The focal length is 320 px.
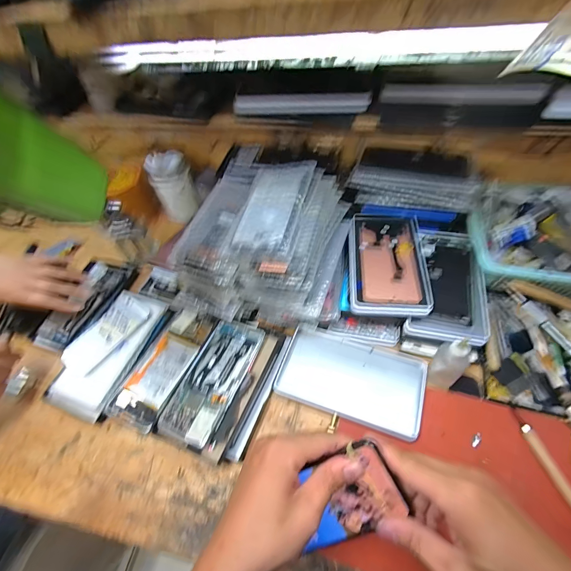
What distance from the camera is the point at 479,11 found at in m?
0.129

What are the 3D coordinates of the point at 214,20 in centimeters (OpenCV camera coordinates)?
(-3.3, -12.5, 15.1)

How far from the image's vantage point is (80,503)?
37.4cm

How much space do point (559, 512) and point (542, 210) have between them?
1.260ft

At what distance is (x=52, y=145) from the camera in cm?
23.9

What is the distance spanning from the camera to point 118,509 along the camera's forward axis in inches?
14.46

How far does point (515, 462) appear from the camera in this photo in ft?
1.153

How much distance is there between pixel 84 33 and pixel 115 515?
448mm

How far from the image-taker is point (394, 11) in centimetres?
13.5

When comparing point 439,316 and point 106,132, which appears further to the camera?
point 106,132

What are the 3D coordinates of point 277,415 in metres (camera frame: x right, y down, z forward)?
(-0.011, 0.169, 0.417)

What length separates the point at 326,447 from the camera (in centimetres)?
27.4

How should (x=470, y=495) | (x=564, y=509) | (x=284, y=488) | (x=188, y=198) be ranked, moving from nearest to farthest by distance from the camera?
(x=470, y=495) < (x=284, y=488) < (x=564, y=509) < (x=188, y=198)

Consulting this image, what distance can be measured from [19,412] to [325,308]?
0.458m

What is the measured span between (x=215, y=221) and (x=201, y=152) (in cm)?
25.9

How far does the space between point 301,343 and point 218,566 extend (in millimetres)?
270

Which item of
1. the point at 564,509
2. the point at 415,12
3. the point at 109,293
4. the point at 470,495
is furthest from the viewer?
the point at 109,293

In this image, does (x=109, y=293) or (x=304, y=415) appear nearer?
(x=304, y=415)

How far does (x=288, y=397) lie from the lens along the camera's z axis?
16.73 inches

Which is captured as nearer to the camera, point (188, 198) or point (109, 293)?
point (109, 293)

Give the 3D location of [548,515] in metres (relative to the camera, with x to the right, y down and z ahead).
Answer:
(0.265, 0.232, 0.322)

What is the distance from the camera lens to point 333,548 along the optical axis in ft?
1.080

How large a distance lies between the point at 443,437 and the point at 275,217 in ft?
1.088
